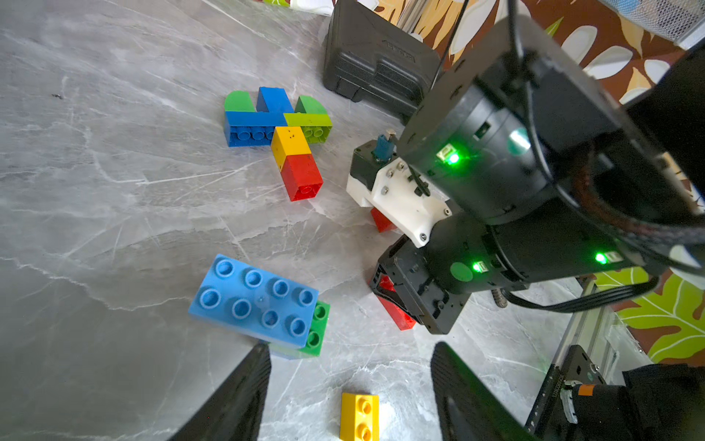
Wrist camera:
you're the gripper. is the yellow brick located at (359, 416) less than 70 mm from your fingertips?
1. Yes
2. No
2
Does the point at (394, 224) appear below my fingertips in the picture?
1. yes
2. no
2
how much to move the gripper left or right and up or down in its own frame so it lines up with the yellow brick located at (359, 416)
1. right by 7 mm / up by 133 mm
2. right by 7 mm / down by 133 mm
2
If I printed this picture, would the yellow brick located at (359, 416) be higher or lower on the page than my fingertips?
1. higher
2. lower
2
